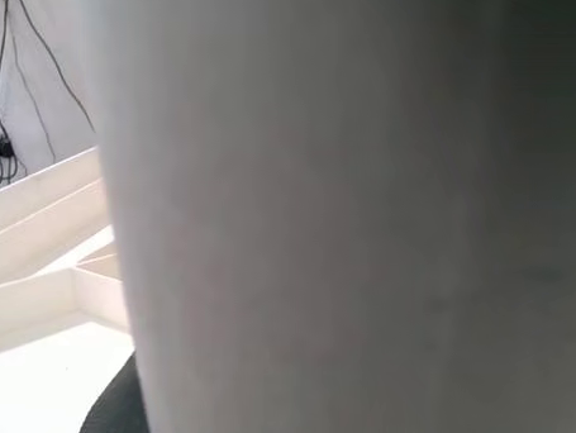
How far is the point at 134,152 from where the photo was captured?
53 mm

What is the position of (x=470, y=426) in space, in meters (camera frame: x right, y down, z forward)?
(0.020, 0.023, 0.056)

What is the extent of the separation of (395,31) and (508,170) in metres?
0.016

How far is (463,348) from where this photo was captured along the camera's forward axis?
0.172ft

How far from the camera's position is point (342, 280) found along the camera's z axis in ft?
0.167

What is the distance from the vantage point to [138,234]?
56mm

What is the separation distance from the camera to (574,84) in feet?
0.150

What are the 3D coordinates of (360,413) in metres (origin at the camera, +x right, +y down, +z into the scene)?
(0.008, 0.022, 0.056)

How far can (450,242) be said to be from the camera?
49mm

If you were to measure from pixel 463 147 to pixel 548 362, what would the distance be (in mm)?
25

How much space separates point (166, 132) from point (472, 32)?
2.9 cm

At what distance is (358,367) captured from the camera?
0.177ft

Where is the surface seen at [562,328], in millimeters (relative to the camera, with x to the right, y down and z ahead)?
(28, 11, 52)

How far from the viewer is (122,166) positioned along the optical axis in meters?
0.055

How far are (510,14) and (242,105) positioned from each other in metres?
0.024

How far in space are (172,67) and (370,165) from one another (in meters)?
0.021

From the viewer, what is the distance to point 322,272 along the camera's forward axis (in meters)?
0.051
